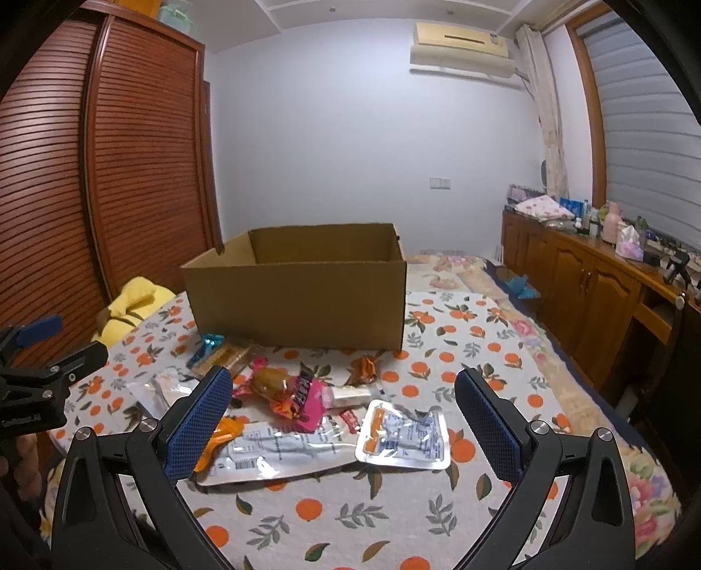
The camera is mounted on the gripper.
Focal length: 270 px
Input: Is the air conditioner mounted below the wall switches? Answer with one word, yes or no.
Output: No
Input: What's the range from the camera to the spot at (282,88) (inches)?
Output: 69.4
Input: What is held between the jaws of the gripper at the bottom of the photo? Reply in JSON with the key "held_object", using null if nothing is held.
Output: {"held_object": null}
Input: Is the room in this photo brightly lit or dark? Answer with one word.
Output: Bright
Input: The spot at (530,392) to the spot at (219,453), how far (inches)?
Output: 13.0
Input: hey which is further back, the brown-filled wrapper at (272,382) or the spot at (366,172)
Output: spot at (366,172)
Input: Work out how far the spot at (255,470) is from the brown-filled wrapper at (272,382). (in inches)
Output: 3.8
